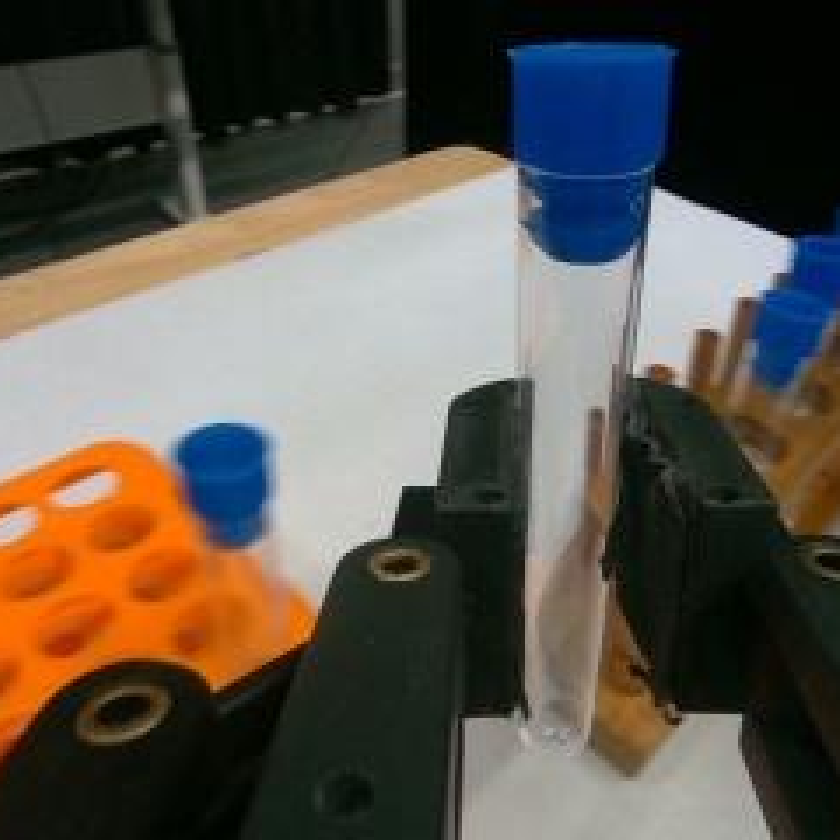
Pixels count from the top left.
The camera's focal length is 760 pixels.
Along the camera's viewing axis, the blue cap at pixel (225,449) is 5 in out.
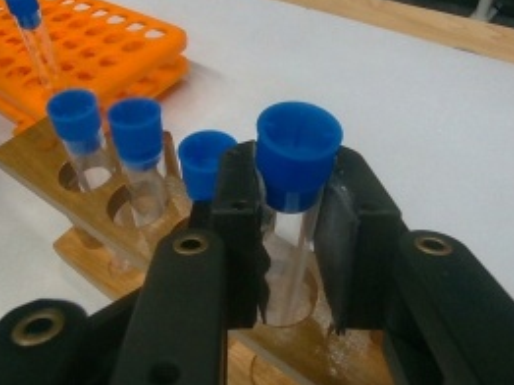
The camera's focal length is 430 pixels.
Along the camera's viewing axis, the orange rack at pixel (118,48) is 12 in out.
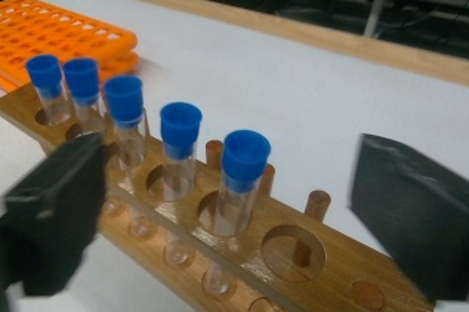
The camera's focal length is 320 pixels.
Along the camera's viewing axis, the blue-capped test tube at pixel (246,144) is 5 in out.
